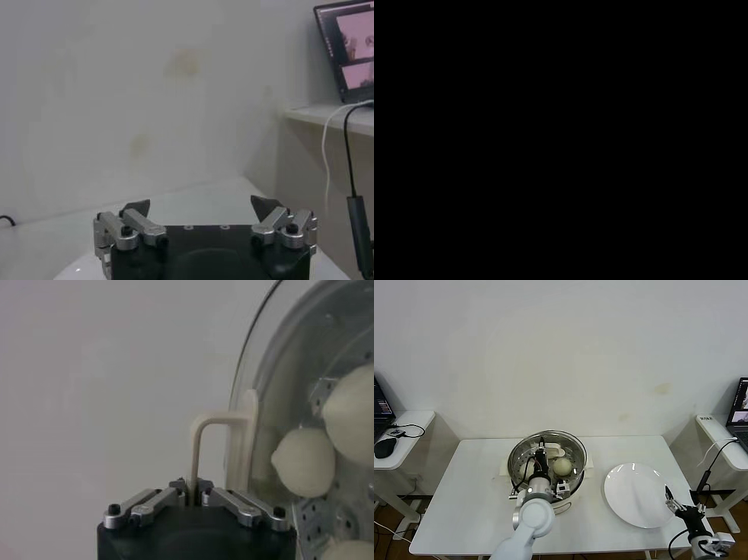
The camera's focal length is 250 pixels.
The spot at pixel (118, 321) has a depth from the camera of 447 millimetres.
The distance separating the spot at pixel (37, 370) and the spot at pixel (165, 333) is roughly 240 millimetres.
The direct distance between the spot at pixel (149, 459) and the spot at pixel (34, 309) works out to 338 millimetres.
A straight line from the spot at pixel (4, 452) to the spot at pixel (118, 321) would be 322 millimetres long.
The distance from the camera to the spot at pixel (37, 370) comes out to 443 millimetres.
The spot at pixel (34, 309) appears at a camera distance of 433 millimetres.
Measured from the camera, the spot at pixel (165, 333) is 456 millimetres away.
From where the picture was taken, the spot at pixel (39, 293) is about 431 millimetres away.
